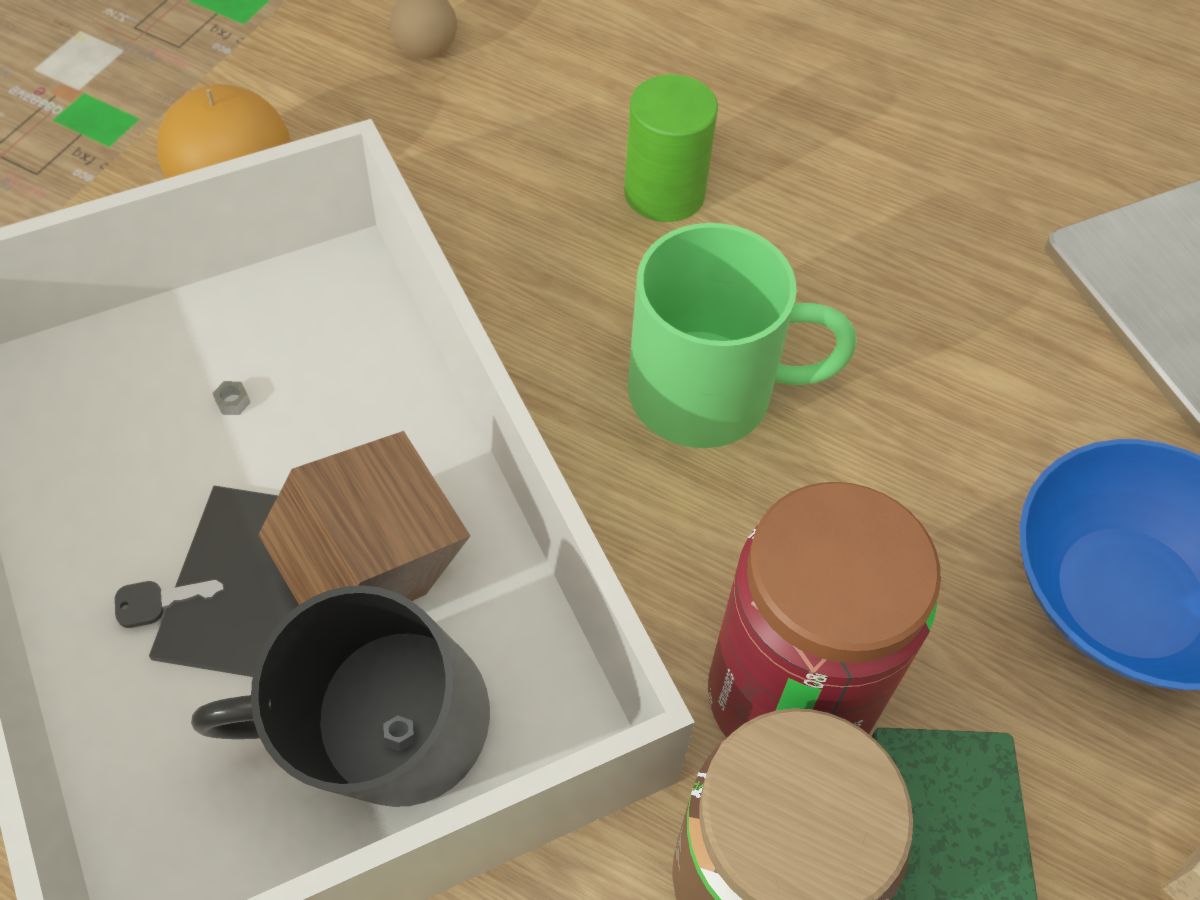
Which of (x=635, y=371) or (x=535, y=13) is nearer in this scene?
(x=635, y=371)

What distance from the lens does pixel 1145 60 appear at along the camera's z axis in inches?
33.91

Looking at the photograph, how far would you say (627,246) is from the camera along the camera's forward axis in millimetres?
756

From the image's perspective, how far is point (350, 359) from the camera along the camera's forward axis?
701mm

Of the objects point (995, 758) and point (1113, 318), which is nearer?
point (995, 758)

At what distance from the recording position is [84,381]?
0.687 m

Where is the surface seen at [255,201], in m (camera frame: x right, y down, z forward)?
(-0.188, -0.136, 0.699)

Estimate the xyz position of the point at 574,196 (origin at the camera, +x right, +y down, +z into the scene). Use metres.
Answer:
(-0.015, -0.154, 0.776)

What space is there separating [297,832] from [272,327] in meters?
0.283

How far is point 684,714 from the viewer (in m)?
0.521

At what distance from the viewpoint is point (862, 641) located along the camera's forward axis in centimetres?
47.4

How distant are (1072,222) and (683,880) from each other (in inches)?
18.83

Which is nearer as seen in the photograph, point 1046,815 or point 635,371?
point 1046,815

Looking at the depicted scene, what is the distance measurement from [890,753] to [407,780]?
0.682 feet

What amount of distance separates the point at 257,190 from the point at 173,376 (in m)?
0.110

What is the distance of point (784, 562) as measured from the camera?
0.490 metres

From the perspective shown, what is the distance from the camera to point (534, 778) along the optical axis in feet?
1.656
